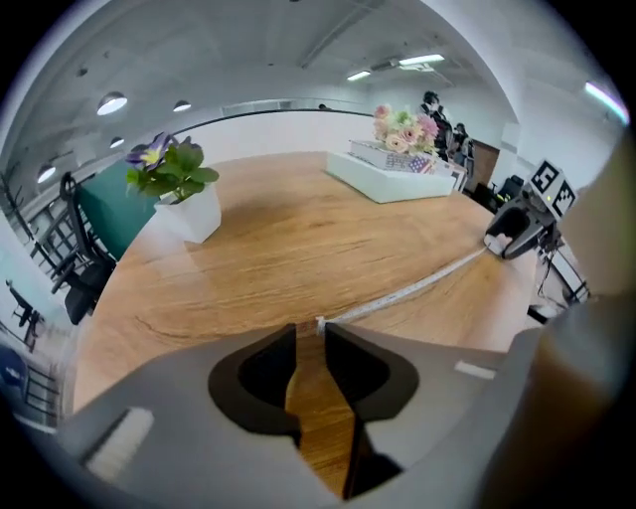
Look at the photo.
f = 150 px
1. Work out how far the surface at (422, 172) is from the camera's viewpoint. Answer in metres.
0.281
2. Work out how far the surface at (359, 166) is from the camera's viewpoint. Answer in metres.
0.292
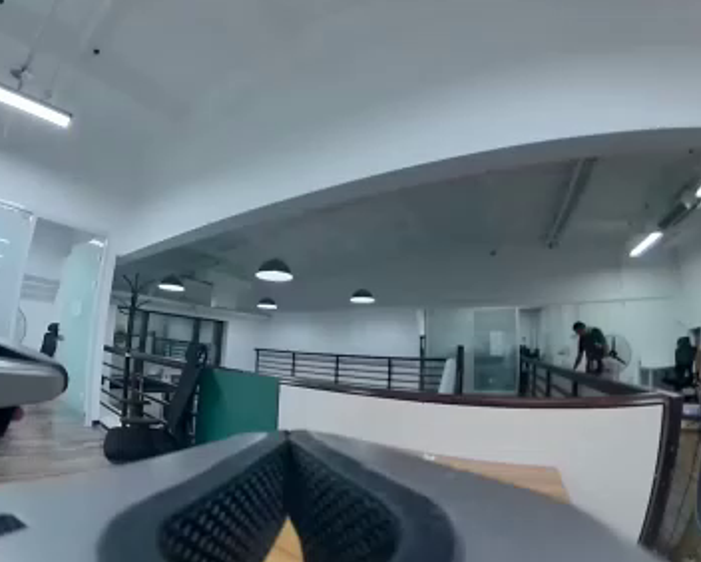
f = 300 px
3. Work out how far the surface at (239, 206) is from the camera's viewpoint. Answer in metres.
2.150
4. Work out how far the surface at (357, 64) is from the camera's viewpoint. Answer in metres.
1.948
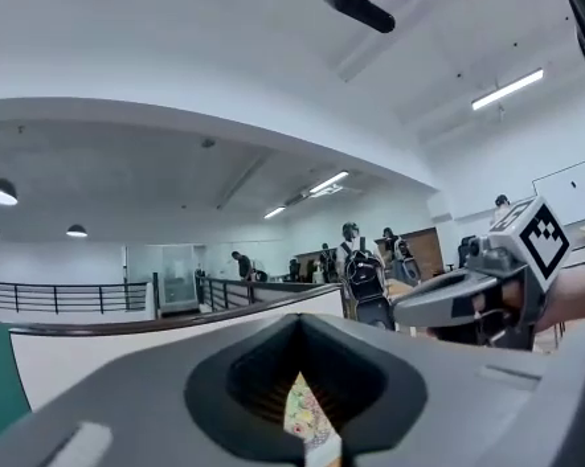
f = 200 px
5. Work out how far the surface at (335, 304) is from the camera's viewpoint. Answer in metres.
1.301
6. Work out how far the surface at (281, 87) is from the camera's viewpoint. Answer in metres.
1.519
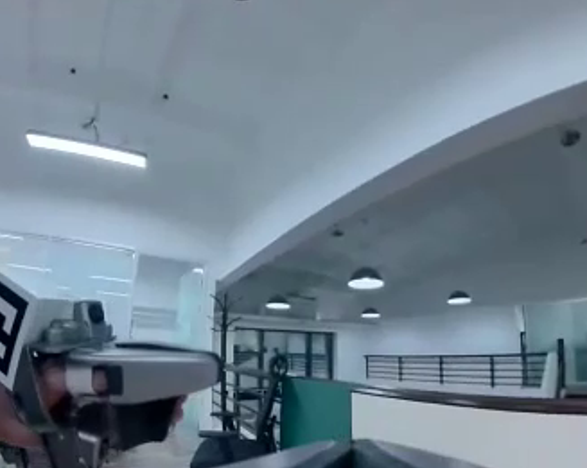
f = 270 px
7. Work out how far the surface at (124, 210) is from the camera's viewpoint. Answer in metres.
3.487
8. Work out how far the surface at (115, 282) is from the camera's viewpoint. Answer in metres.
3.196
